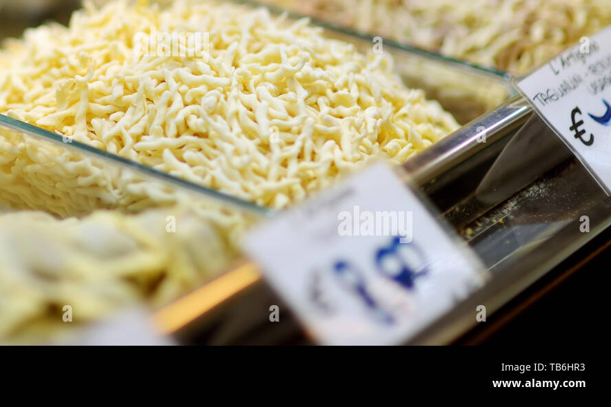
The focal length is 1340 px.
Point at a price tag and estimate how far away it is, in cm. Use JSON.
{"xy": [365, 260], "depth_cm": 40.4}
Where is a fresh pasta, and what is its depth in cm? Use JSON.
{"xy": [156, 106], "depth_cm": 48.7}
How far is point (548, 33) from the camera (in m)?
0.60
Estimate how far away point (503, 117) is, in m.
0.50
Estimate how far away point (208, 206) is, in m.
0.43
